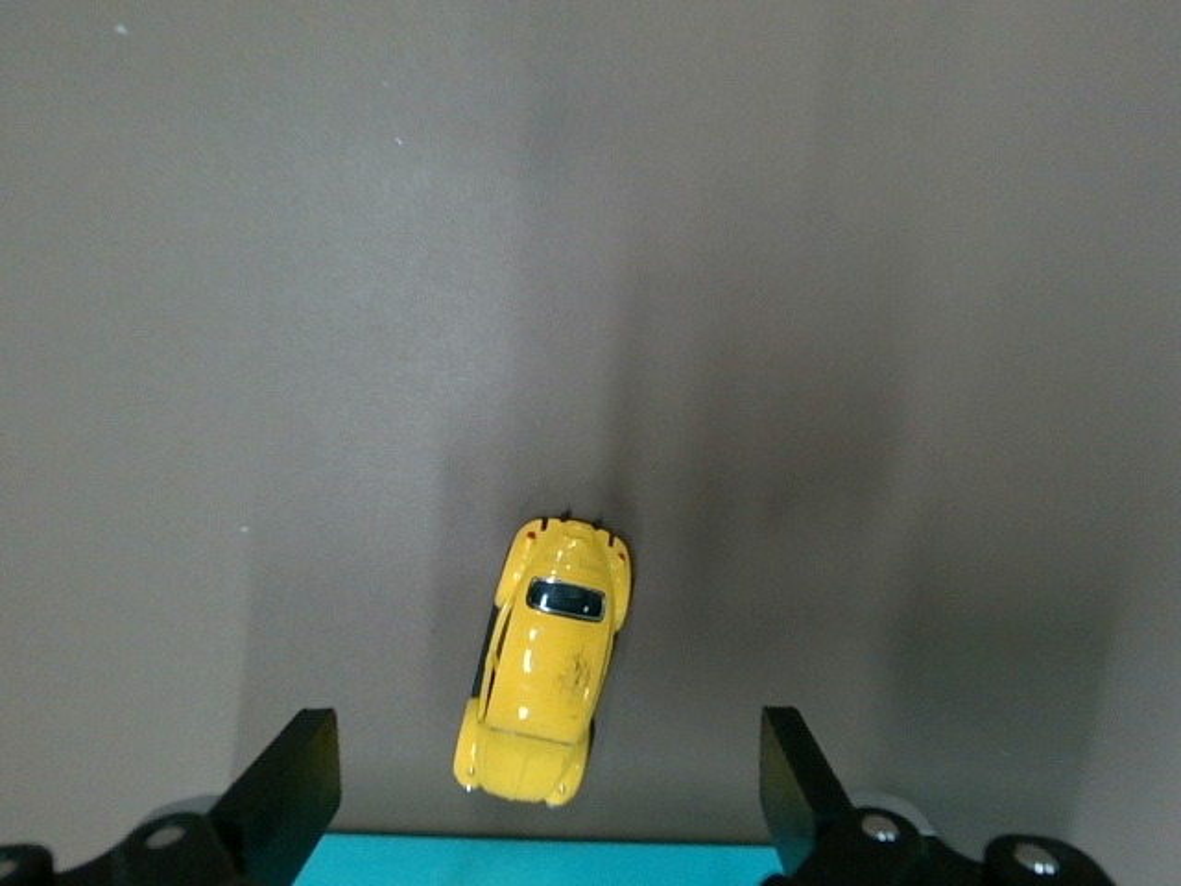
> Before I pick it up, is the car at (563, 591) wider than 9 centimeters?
No.
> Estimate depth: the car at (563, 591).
0.236 meters.
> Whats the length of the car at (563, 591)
0.102 meters.
